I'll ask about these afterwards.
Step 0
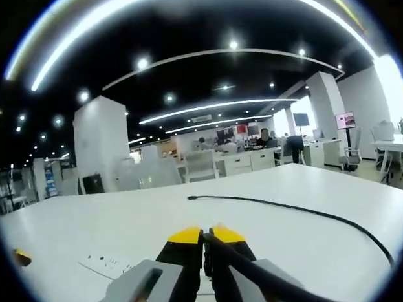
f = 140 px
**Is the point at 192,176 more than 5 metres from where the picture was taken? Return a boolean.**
False

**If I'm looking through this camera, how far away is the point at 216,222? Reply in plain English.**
I'd say 0.27 metres.

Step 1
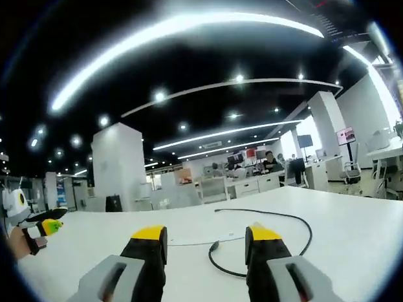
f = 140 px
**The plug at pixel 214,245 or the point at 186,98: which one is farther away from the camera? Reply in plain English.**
Looks like the point at 186,98.

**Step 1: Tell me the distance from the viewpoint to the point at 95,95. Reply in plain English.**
That's 2.14 metres.

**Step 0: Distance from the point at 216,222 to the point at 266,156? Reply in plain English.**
The distance is about 1.98 metres.

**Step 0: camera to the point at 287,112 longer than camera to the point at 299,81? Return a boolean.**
True

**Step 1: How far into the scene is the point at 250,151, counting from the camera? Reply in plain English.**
5.24 metres from the camera.

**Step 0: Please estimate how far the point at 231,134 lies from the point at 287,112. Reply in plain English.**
They're about 3.19 metres apart.

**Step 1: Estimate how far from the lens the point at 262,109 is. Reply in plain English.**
4.24 metres or so.

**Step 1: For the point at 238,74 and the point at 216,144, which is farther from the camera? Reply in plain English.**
The point at 216,144 lies farther out.

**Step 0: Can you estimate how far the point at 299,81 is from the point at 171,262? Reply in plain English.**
Approximately 5.38 metres.

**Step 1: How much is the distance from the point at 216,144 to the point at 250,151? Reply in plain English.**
Around 1.43 metres, point to point.

